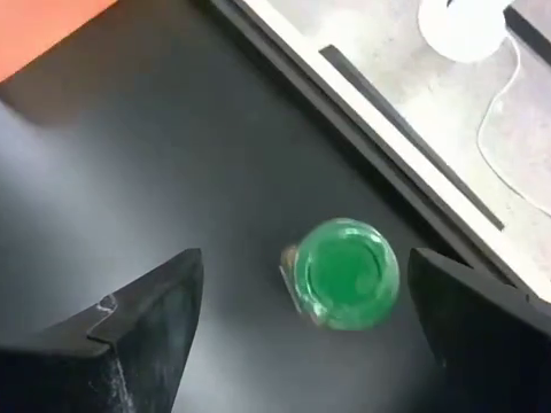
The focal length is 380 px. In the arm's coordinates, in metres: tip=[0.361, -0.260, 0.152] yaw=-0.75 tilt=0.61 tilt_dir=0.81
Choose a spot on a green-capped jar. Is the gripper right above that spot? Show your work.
Green-capped jar: pixel (344, 275)
Where the gripper would land: (302, 278)
Offset right in the image ≈ 0.018 m
Offset up in the image ≈ 0.001 m
Image right, in the arm's axes = (cos(yaw), sin(yaw)) = (cos(-0.75), sin(-0.75)) = (0.732, -0.682)
Image up, in the arm's axes = (-sin(yaw), cos(yaw)) = (0.682, 0.732)
Move = offset right · image right + offset up · image up = 0.018 · (0.732, -0.682) + 0.001 · (0.682, 0.732) = (0.014, -0.012) m
Goal = tip + move = (0.361, -0.260) + (0.014, -0.012) = (0.375, -0.272) m
Length of the move = √(0.014² + (-0.012)²) = 0.018 m
Lined up (within 0.02 m)? 0.018 < 0.02, so yes
